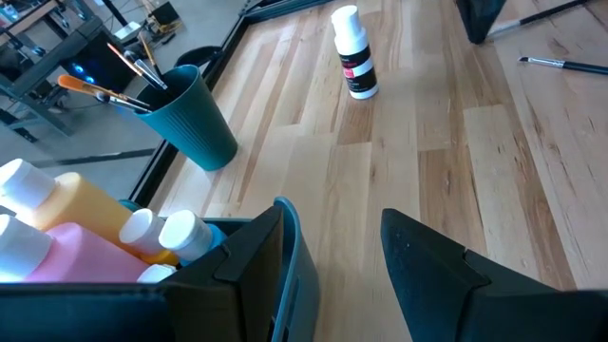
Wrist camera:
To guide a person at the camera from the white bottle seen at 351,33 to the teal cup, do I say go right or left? left
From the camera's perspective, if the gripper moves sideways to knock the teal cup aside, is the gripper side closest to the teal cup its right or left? left
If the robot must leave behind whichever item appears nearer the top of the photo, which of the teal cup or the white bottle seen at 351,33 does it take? the teal cup
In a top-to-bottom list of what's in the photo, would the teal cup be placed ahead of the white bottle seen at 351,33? no
